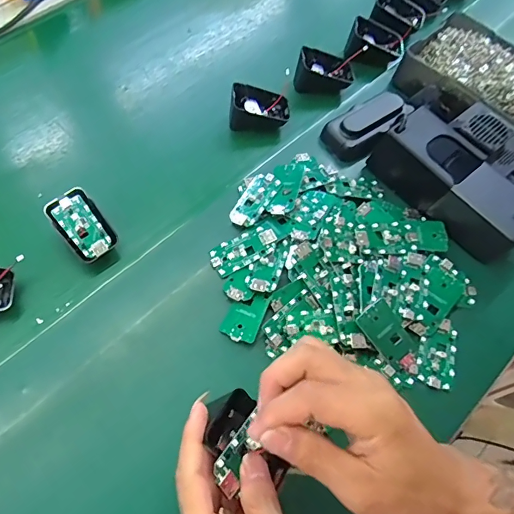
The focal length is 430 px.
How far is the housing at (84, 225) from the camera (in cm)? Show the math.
Endpoints: (60, 195), (103, 255)
True size ≈ 7.1 cm
Size in the image = √((103 − 60)² + (255 − 195)²) = 74 px
Distance = focal length × true size / size in the image = 430 × 7.1 / 74 = 41.3 cm
